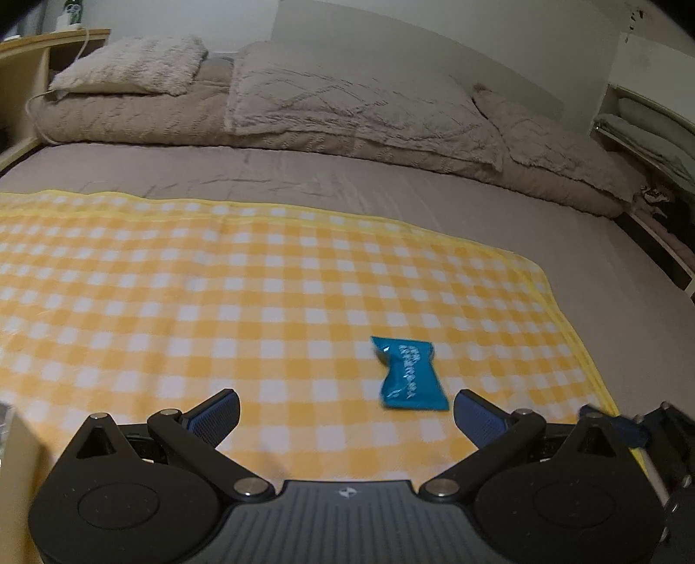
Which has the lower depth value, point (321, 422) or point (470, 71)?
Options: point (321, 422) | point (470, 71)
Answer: point (321, 422)
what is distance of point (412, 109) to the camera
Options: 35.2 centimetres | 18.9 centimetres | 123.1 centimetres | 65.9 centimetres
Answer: 65.9 centimetres
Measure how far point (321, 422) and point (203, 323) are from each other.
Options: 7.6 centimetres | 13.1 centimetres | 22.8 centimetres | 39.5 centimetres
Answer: 13.1 centimetres
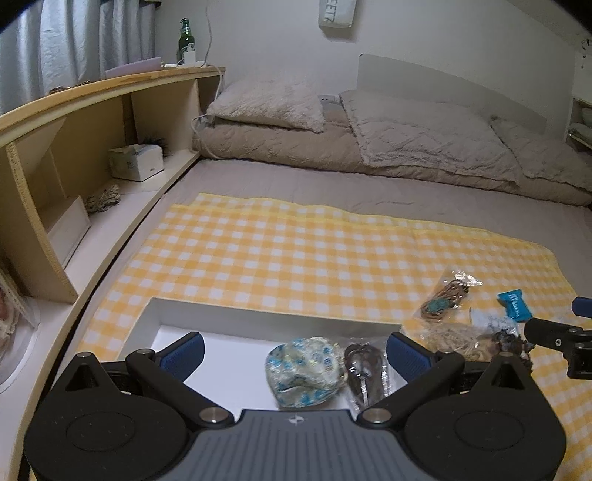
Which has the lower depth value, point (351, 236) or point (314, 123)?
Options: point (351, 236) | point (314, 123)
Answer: point (351, 236)
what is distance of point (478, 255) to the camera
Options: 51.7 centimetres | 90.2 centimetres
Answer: 51.7 centimetres
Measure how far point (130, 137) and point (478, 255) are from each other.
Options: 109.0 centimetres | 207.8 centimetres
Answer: 109.0 centimetres
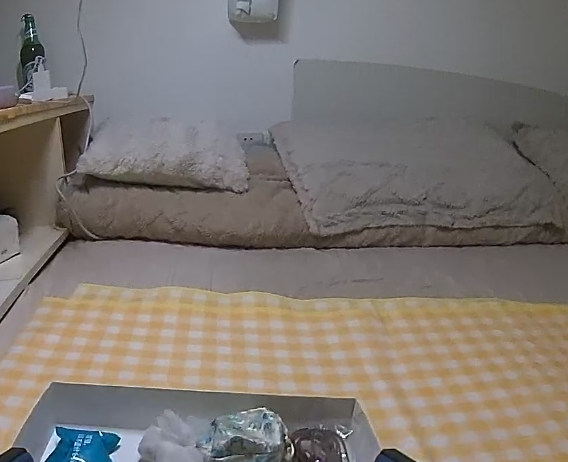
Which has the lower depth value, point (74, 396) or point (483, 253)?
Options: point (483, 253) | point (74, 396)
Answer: point (74, 396)
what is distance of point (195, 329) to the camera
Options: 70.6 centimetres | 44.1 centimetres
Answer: 70.6 centimetres
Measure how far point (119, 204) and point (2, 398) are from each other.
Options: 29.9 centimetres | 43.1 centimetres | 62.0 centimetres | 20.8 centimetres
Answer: 62.0 centimetres
